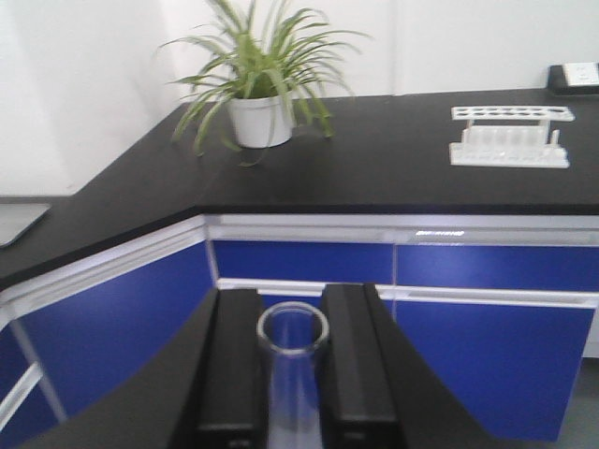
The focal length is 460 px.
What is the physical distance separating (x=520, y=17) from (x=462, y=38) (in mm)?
159

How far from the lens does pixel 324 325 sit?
0.328ft

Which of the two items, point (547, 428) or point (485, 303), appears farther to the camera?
point (547, 428)

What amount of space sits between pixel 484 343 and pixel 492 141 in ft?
1.420

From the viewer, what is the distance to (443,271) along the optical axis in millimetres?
929

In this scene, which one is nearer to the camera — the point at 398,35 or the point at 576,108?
the point at 576,108

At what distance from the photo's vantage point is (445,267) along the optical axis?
92.3 centimetres

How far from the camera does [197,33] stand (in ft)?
4.780

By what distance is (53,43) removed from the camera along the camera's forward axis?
925mm

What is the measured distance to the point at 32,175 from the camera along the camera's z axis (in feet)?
3.190

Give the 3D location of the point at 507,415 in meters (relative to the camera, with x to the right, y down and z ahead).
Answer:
(0.515, 0.502, 1.111)

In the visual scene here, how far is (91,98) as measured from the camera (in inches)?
41.33

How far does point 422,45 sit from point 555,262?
0.778 m

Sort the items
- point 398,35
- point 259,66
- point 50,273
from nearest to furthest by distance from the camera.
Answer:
point 50,273
point 259,66
point 398,35

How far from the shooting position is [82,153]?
101.4cm

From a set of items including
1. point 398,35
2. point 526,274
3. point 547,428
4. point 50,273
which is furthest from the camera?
point 398,35

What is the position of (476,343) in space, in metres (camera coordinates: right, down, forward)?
(0.402, 0.301, 1.010)

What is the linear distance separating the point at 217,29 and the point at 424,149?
78.3 cm

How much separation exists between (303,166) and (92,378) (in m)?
0.613

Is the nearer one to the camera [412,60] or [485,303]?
[485,303]

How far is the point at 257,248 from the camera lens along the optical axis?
97.4 centimetres

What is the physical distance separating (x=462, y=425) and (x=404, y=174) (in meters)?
0.901

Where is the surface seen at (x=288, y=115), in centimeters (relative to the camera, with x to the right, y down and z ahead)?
(-0.5, -20.1, 103.8)
